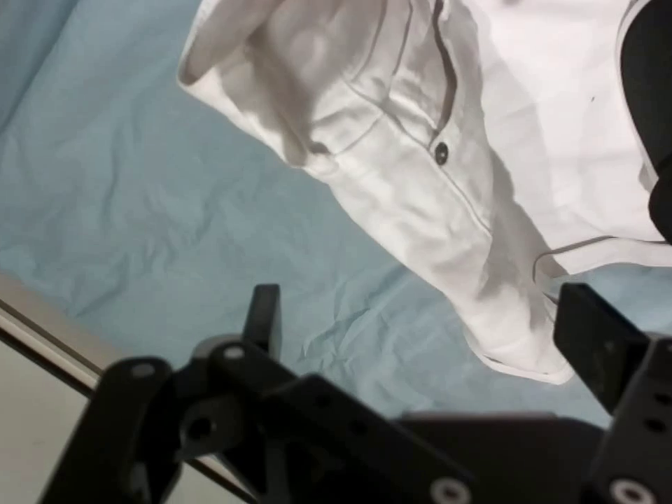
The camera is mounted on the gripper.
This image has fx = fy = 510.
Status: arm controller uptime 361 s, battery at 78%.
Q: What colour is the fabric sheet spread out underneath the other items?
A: The sheet is a muted grey-blue.
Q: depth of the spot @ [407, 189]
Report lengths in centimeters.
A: 22
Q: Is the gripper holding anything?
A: Nothing that can be seen
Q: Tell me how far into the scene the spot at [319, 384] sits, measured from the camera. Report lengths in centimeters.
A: 10
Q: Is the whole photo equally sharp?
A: No, the dark gripper parts in the foreground look blurrier than the cloth behind them.
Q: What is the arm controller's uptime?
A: 361 s
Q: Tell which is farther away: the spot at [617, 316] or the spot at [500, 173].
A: spot at [500, 173]
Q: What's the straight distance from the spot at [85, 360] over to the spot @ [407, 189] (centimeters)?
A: 130
